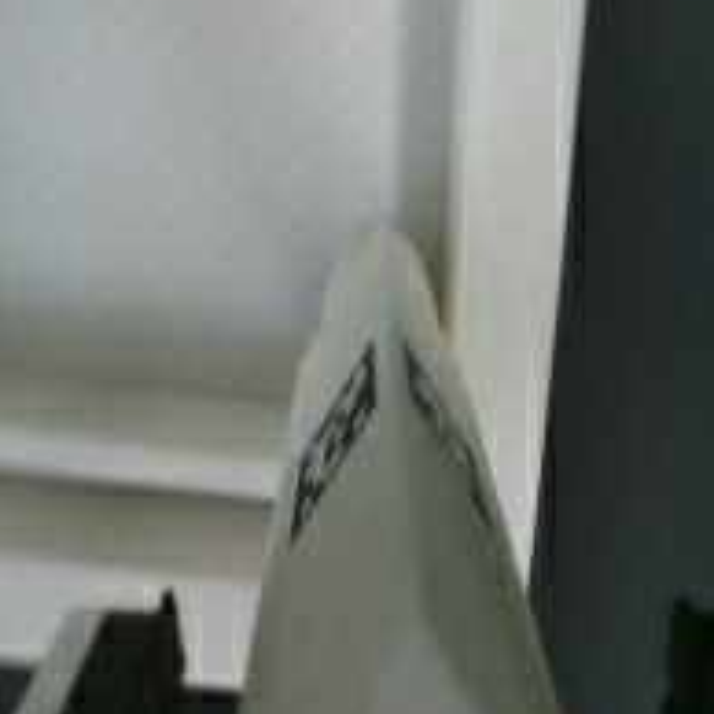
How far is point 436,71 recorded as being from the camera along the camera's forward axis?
0.167 m

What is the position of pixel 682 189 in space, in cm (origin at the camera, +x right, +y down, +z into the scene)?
(10.0, -2.9, 17.4)

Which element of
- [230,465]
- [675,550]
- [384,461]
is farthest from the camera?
[675,550]

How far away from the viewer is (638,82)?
168 mm

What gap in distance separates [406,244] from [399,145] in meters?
0.017

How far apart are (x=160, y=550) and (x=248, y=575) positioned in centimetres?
2.6

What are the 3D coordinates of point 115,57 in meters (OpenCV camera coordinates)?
(-0.069, -0.048, 0.169)

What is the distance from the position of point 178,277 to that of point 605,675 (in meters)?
0.164

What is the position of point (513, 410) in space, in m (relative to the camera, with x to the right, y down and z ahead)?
(0.043, 0.008, 0.158)

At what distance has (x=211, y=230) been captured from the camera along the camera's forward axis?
0.178 meters

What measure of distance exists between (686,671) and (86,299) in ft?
0.551

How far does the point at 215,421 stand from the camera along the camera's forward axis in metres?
0.181

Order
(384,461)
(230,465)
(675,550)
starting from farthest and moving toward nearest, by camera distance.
(675,550), (230,465), (384,461)

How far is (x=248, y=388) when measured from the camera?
0.187 metres

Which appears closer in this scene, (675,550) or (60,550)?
(60,550)

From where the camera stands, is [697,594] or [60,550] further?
[697,594]

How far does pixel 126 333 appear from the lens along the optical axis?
0.184 m

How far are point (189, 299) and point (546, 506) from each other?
122mm

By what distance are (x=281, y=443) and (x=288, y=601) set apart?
0.295ft

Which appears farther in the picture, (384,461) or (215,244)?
(215,244)

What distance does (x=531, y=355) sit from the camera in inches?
6.08

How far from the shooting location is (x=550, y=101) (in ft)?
0.465

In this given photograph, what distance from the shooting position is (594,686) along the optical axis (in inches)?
8.09
